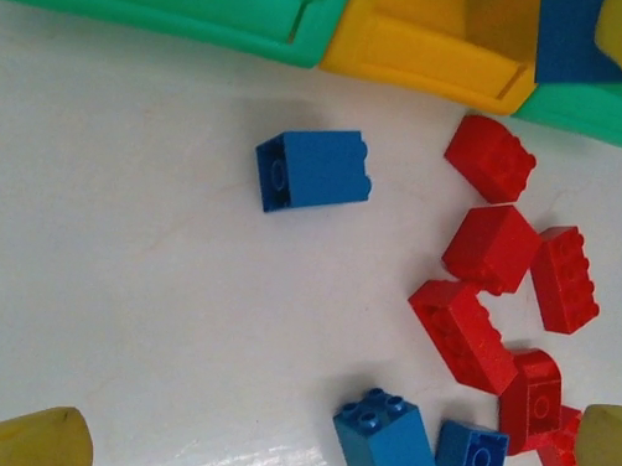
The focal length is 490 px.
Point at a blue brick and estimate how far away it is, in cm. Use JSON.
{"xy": [379, 428], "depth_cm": 22.3}
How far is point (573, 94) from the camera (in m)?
0.269
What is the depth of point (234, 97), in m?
0.221
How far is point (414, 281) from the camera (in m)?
0.271
